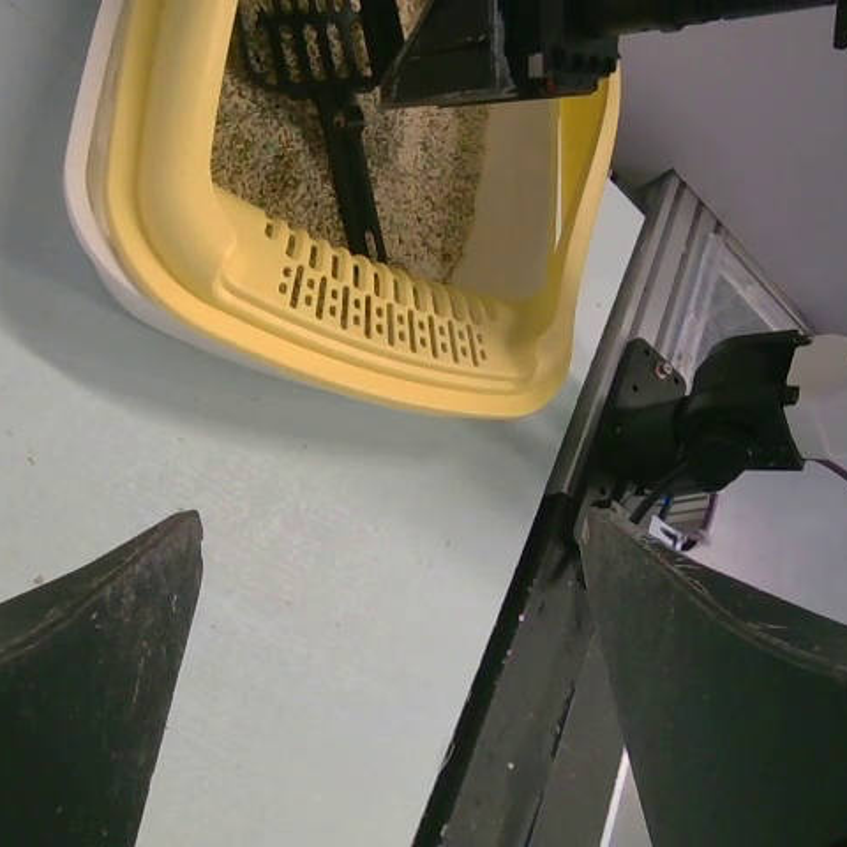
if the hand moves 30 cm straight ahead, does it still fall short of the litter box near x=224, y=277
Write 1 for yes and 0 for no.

0

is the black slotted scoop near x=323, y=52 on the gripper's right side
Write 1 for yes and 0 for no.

0

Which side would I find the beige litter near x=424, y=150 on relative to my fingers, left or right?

right

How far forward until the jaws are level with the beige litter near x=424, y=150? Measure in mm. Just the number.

371

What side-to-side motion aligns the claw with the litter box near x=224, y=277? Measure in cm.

7.2 left

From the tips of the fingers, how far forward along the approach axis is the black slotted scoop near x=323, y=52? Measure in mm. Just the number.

352

